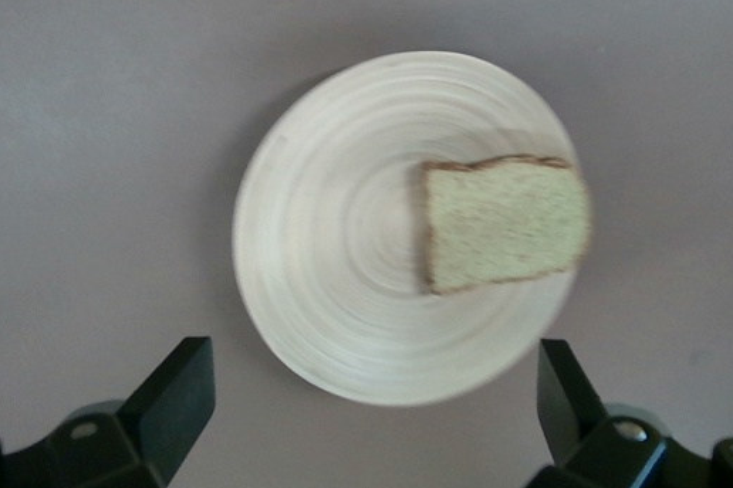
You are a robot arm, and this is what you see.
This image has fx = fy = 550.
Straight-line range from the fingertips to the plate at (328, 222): 29.6 cm.
